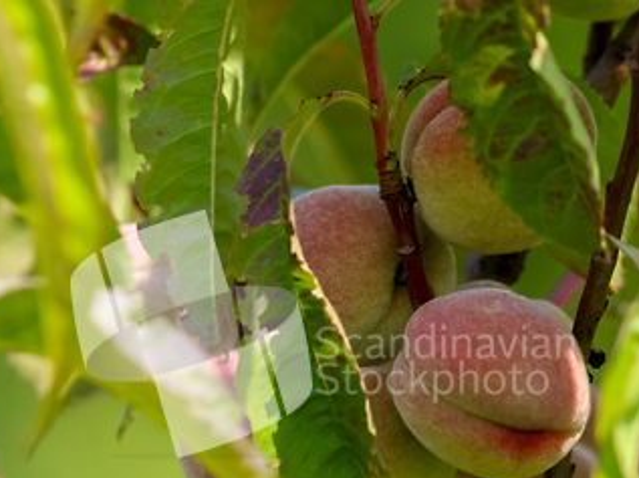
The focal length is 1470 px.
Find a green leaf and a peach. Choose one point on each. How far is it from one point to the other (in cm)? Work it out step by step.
Green leaf: at (333, 372), depth ~ 41.6 cm
Peach: at (492, 382), depth ~ 42.3 cm
Gap in the image plane ~ 4.6 cm
Depth gap = 42.3 - 41.6 = 0.7 cm
Straight-line distance = sqrt(gap in the image plane**2 + depth gap**2) = sqrt(4.6**2 + 0.7**2) = 4.7 cm
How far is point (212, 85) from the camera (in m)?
0.428
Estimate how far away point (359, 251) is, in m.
0.452
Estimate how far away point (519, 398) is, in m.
0.419
